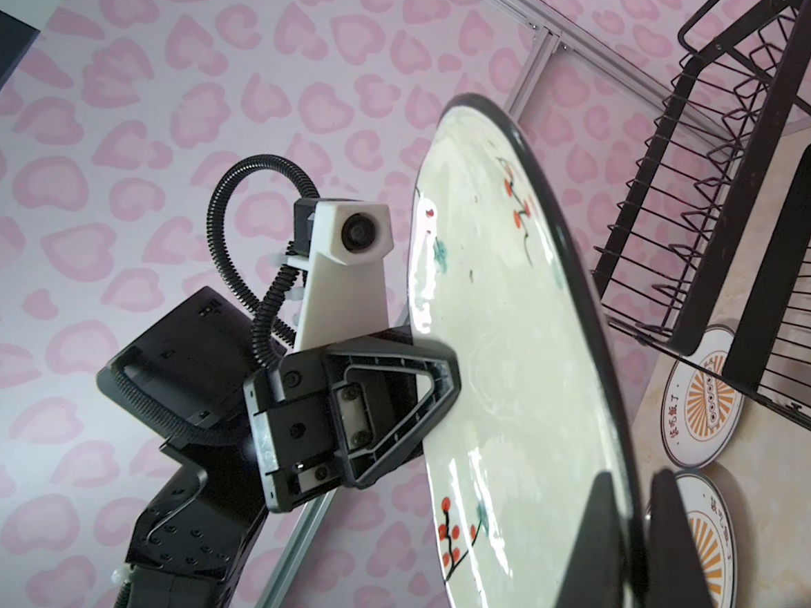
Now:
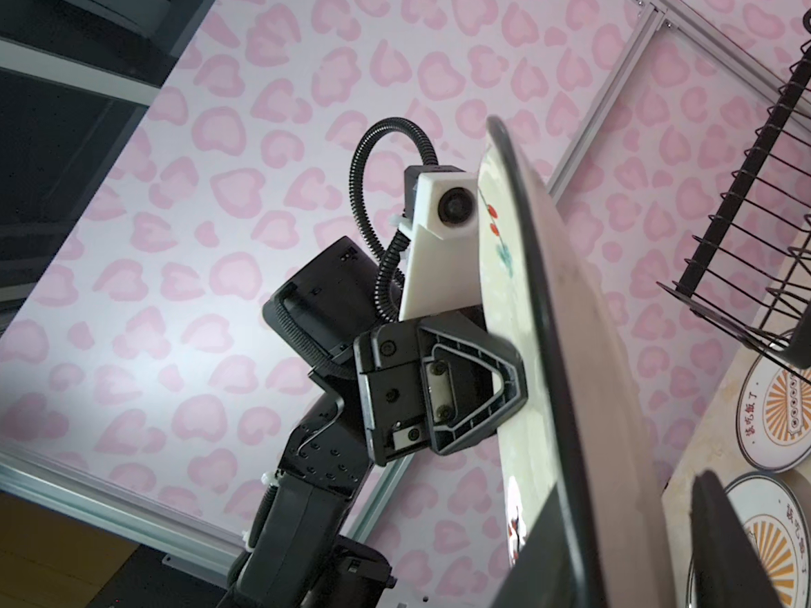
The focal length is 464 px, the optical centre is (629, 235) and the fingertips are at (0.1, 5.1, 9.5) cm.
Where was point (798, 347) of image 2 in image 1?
[680, 336]
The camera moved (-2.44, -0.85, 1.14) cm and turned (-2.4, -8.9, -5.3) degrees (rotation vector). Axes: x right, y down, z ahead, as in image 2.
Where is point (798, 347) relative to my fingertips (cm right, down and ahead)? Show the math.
Same point in image 1: (680, 336)
Lens distortion: small
With the camera's turn undone = (680, 336) rotated by (2.4, 8.9, 5.3) degrees = (745, 326)
Parallax in x = 745 - 798 = -53 px
Pixels from centre = 745 - 629 = 116 px
Depth = (focal length * move right - pixels from centre * move ahead) / parallax = (464 * (-2.44) - 116 * 1.14) / (-53) = (-1132.16 - 132.24) / (-53) = -1264.4 / (-53) = 23.9 cm
Right of the camera: about 8.7 cm
Down from the camera: about 5.4 cm
Offset = (right, down, depth) - fingertips = (8.7, 5.4, 23.9) - (0.1, 5.1, 9.5) = (8.6, 0.3, 14.4) cm
If I closed now, would that point be between the fingertips? no
